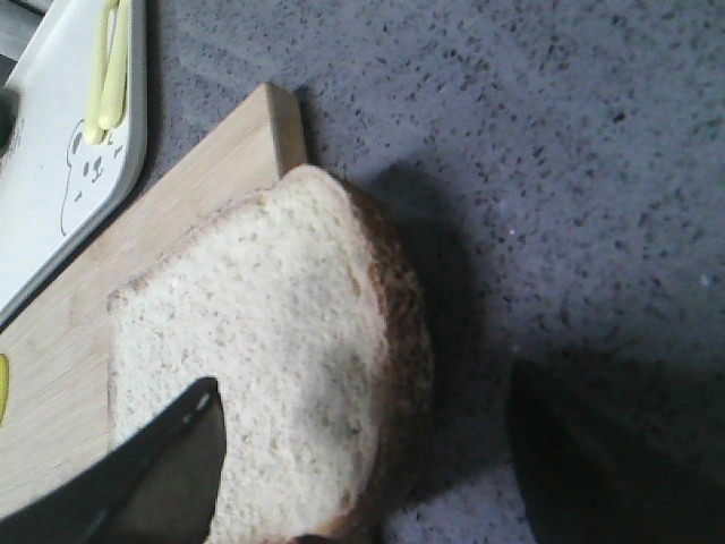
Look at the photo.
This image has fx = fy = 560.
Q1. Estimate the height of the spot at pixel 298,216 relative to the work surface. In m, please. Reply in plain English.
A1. The spot at pixel 298,216 is 0.034 m above the work surface.

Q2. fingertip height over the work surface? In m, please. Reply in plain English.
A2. To bring its tips level with the work surface, the hand must descend 0.039 m.

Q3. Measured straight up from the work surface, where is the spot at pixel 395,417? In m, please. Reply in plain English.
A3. The spot at pixel 395,417 is 0.031 m above the work surface.

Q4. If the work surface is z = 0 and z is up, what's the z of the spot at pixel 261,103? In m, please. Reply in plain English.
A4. Measured up from the work surface, the spot at pixel 261,103 is at 0.018 m.

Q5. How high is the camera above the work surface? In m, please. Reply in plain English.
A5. The lens's height over the work surface is 0.130 m.

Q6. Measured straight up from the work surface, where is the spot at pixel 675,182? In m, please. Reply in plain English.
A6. Measured up from the work surface, the spot at pixel 675,182 is at 0.000 m.

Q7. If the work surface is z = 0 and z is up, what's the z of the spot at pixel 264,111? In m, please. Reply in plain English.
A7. Relative to the work surface, the height of the spot at pixel 264,111 is 0.018 m.

